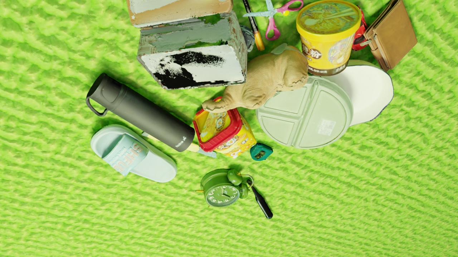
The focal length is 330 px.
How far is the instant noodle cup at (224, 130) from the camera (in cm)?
77.8
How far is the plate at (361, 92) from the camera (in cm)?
77.7
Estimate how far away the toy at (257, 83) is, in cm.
67.4
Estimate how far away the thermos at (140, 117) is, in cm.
73.4
